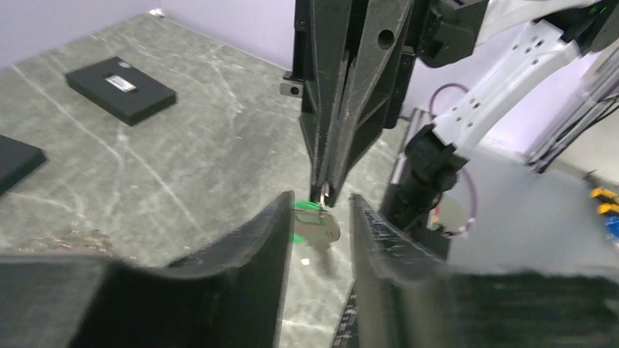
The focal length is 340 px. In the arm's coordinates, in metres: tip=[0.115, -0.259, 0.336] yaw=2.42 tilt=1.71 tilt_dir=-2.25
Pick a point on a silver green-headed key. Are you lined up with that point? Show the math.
Silver green-headed key: pixel (317, 227)
Spot straight below the gripper: (313, 224)
Gap right in the picture ≈ 0.004 m
Gap up in the picture ≈ 0.000 m
Picture right, in the arm's axes = (cos(yaw), sin(yaw)) = (cos(2.42), sin(2.42)) = (-0.751, 0.661)
Picture up, in the arm's axes = (-sin(yaw), cos(yaw)) = (-0.661, -0.751)
Move = gap right × picture right + gap up × picture up = 0.004 × (-0.751, 0.661) + 0.000 × (-0.661, -0.751) = (-0.003, 0.003) m
Target = tip + move = (0.115, -0.259) + (-0.003, 0.003) = (0.112, -0.256) m
Length of the move = √((-0.003)² + 0.003²) = 0.004 m
Lined up (within 0.02 m)? 0.004 < 0.02, so yes
